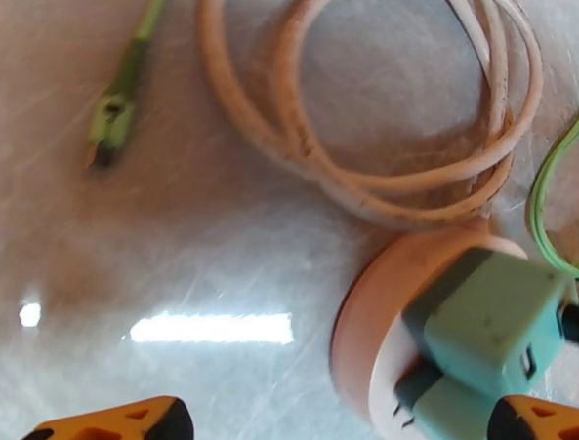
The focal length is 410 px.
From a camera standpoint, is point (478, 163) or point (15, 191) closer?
point (15, 191)

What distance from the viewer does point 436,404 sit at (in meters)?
0.116

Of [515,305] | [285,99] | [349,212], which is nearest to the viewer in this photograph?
[515,305]

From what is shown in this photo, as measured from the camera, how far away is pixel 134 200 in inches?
4.67

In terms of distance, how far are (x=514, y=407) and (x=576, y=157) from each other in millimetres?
206

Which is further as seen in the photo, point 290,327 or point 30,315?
point 290,327

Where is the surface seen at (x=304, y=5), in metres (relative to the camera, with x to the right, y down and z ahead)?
(0.003, -0.071, 0.123)

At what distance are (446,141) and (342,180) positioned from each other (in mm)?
62

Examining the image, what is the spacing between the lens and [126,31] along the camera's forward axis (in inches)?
4.16

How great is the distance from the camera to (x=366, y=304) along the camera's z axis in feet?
0.475

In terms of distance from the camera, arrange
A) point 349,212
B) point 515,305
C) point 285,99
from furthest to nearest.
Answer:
point 349,212 → point 285,99 → point 515,305

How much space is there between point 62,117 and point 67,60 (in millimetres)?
17

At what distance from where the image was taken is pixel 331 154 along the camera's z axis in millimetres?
142

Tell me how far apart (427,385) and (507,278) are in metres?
0.045

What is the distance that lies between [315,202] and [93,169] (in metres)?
0.076

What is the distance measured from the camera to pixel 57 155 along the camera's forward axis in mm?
106

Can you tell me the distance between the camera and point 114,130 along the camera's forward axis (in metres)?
0.105

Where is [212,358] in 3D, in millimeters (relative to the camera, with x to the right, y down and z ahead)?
(-28, 49, 139)

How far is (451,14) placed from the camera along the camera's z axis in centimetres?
14.9

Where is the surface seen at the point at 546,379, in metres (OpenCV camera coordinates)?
(0.194, 0.125, 0.252)

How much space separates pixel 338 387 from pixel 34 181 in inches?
5.31

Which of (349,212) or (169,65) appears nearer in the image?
(169,65)

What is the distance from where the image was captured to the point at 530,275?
0.106 m
